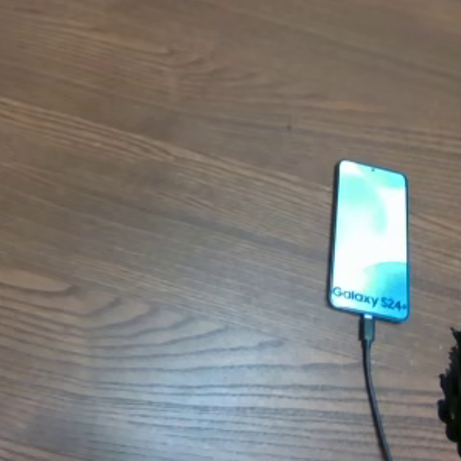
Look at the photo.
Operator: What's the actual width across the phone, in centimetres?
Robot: 7.5
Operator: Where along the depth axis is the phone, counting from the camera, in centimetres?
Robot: 47.5
